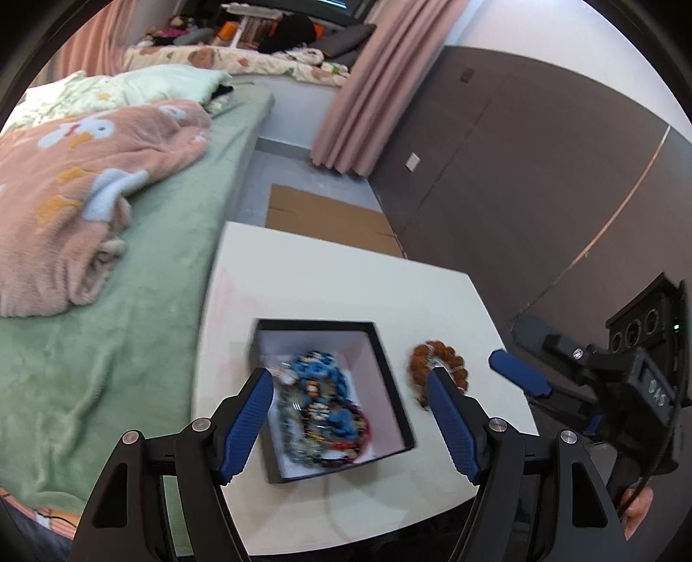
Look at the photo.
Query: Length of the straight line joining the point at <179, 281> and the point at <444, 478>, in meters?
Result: 0.342 m
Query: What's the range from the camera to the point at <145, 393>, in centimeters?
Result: 16.0 cm
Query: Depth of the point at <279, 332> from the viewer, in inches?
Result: 7.8 in
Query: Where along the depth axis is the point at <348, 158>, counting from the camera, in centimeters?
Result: 149.9 cm
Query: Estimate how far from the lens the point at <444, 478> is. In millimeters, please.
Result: 213 mm
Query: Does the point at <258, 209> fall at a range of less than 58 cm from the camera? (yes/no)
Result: no
